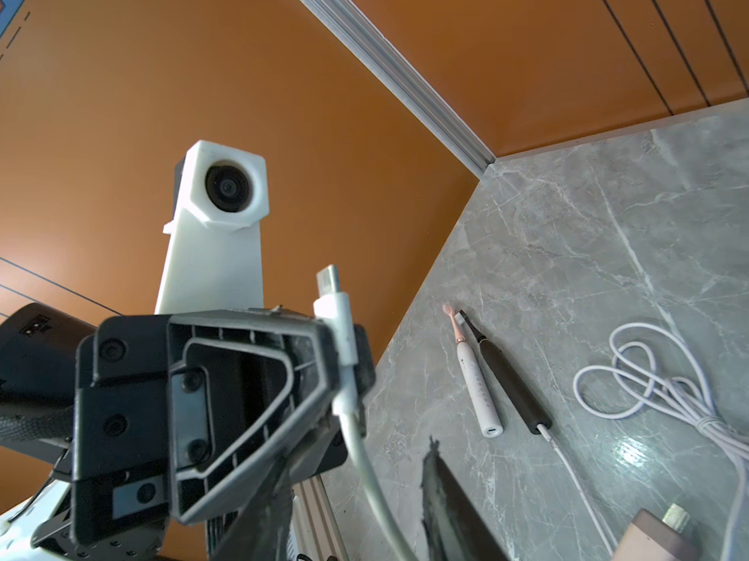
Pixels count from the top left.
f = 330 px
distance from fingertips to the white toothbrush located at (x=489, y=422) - 359 millimetres
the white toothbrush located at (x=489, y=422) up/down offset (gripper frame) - down by 229 millimetres
